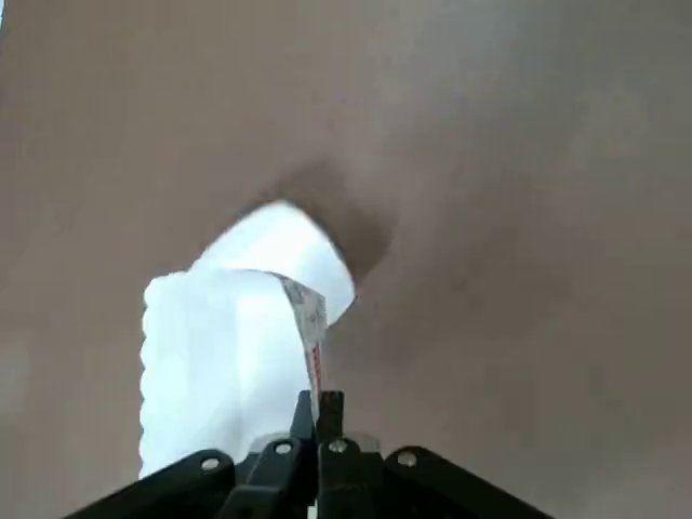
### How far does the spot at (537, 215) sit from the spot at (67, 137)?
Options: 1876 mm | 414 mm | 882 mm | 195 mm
414 mm

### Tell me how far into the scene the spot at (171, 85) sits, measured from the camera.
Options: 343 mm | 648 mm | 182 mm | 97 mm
343 mm

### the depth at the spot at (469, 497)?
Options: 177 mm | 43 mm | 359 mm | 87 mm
87 mm

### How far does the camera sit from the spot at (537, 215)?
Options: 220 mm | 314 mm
314 mm

